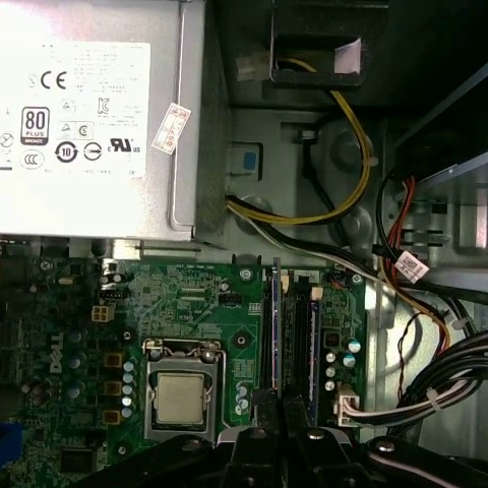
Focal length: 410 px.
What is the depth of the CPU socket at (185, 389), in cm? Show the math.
Real size ≈ 4.8 cm
Endpoints: (146, 389), (222, 389)
Size in pixels = 222 - 146 = 76 px
Distance = focal length * real size / size in pixels = 410 * 4.8 / 76 = 25.9 cm
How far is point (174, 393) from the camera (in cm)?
25.7
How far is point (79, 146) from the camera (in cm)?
12.4
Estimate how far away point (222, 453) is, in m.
0.105
